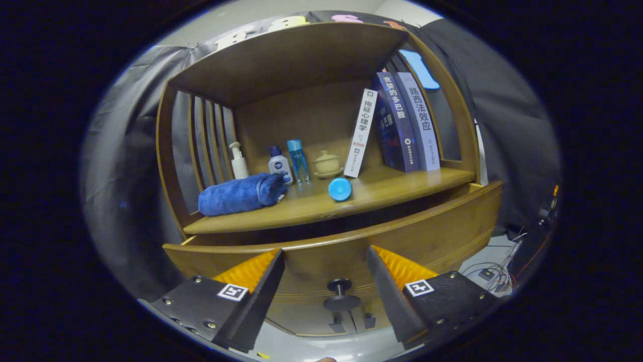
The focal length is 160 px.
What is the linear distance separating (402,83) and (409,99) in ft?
0.15

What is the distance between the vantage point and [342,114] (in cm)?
49.1

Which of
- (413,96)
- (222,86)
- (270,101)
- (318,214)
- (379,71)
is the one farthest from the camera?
(270,101)

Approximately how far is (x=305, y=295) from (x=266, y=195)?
18.9cm

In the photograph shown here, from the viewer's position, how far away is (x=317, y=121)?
49.6 cm

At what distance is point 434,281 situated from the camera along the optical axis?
6.3 cm

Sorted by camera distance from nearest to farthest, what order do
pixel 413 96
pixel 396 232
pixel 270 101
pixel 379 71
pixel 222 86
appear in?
pixel 396 232 < pixel 413 96 < pixel 222 86 < pixel 379 71 < pixel 270 101

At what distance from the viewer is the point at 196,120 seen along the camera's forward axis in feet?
0.96

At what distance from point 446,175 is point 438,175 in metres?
0.01

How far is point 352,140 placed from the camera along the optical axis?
356 millimetres

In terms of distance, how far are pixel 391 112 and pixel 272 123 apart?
381mm

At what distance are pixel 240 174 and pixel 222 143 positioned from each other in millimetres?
129

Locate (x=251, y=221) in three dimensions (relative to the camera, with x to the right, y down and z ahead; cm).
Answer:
(-10.6, 5.6, 21.3)

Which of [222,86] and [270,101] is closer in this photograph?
[222,86]

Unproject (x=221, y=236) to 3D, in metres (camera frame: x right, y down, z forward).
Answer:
(-0.174, 0.093, 0.223)

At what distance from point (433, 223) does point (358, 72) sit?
0.53 metres

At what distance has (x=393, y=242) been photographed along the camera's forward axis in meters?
0.15

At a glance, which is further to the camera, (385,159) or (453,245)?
(385,159)

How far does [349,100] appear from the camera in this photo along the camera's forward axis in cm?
48.0

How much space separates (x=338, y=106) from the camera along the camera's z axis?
0.48m

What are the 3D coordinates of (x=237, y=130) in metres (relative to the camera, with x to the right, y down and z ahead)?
(-0.309, -0.227, 0.484)

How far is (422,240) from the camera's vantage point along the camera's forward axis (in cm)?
15.0

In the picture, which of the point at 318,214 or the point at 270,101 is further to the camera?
the point at 270,101
